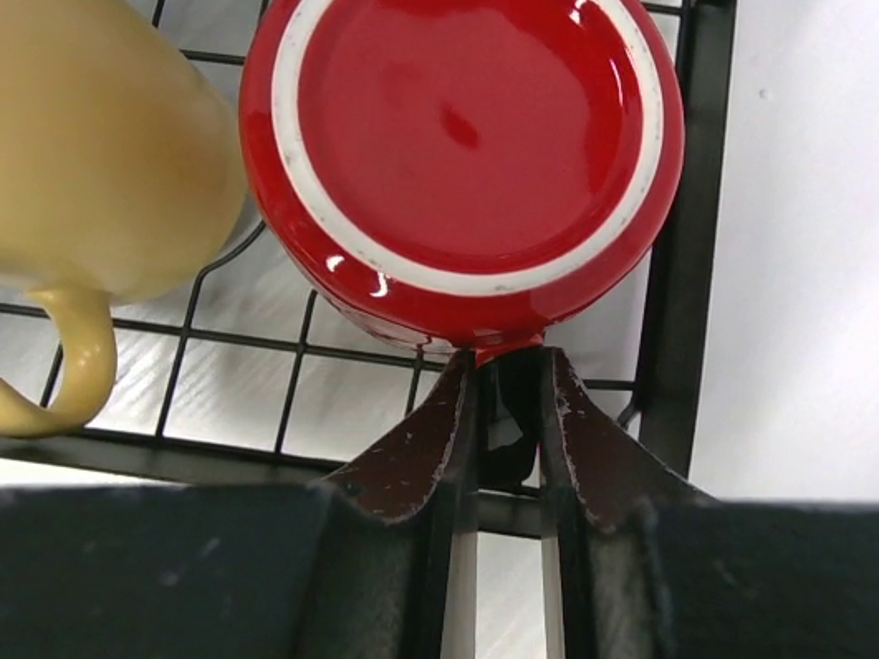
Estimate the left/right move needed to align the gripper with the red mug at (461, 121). That's 9 mm to the left.
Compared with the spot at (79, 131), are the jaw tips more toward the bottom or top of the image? The jaw tips are closer to the bottom edge than the spot at (79, 131).
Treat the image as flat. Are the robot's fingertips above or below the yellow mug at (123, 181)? The robot's fingertips appear below the yellow mug at (123, 181) in the image.
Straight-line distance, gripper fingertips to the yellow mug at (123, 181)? 98 mm, roughly.
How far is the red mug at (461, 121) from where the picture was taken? Around 117 mm.
